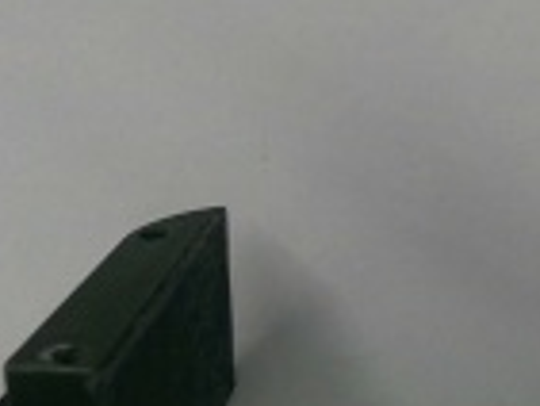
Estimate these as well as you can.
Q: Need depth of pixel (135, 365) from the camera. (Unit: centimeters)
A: roughly 6.9 centimeters
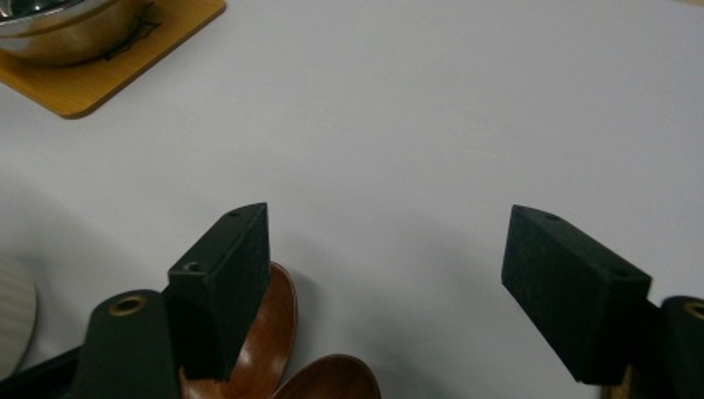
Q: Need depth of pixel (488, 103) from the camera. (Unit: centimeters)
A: roughly 20.6 centimeters
